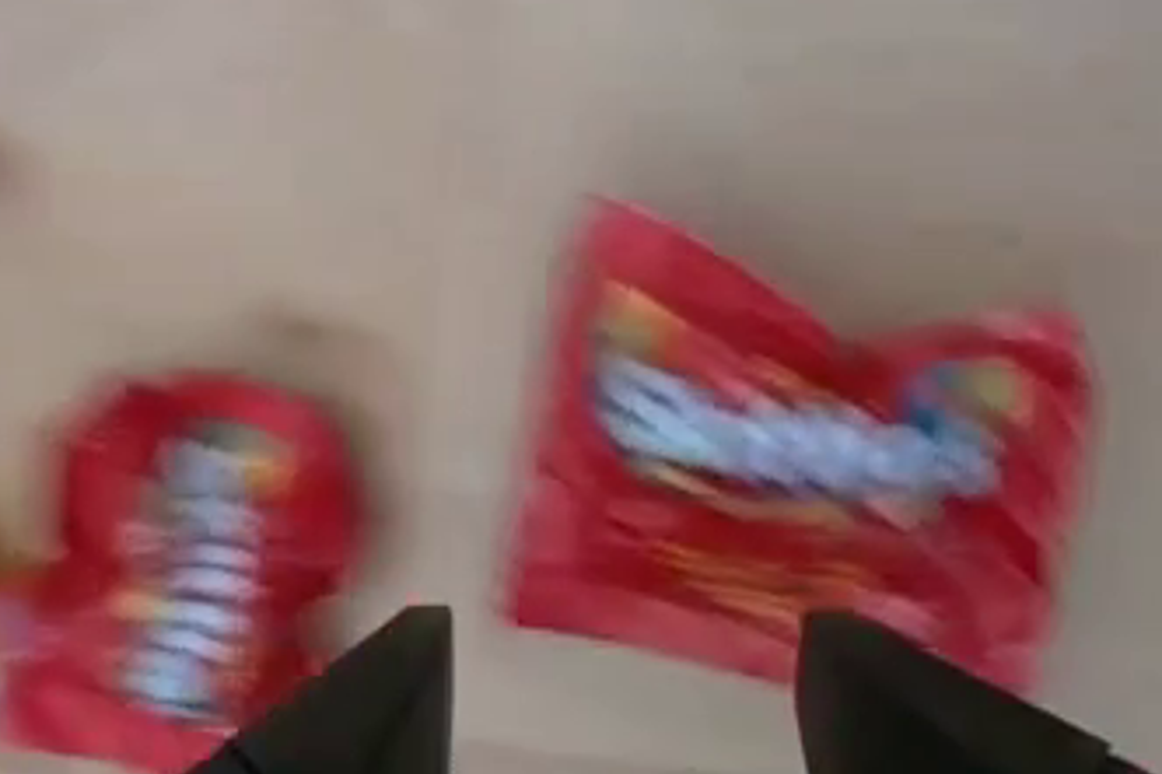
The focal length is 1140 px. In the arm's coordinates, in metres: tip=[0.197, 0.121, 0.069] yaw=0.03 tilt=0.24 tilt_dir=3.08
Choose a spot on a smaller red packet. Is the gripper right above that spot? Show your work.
Smaller red packet: at (187, 579)
Spot straight below the gripper: (692, 433)
Gap right in the image ≈ -0.085 m
Gap up in the image ≈ -0.033 m
Image right, in the arm's axes = (cos(yaw), sin(yaw)) = (cos(0.03), sin(0.03)) = (1.000, 0.030)
Image up, in the arm's axes = (-sin(yaw), cos(yaw)) = (-0.030, 1.000)
Move = gap right · image right + gap up · image up = -0.085 · (1.000, 0.030) + (-0.033) · (-0.030, 1.000) = (-0.084, -0.036) m
Goal = tip + move = (0.197, 0.121) + (-0.084, -0.036) = (0.113, 0.085) m
Length of the move = √((-0.084)² + (-0.036)²) = 0.091 m
Lined up (within 0.02 m)? 0.091 ≥ 0.02, so no
